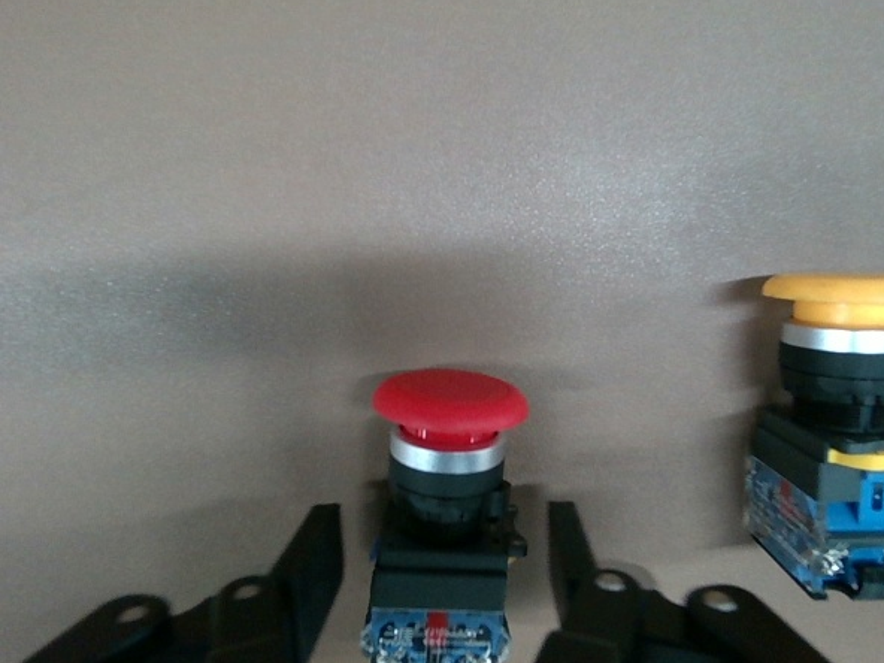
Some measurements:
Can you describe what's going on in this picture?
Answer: Two mushroom-head push buttons, one red and one yellow, sit on a plain grey-beige surface. The red one is near the bottom centre, between two black gripper fingers, while the yellow one is partly cut off at the right edge. Both have a silver collar and a black and blue body with clear plastic parts.
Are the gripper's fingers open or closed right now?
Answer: Open
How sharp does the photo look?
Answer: Slightly soft and grainy
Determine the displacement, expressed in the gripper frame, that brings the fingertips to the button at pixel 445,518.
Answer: Right: 0.2cm, up: 1.3cm and back: 2.1cm.
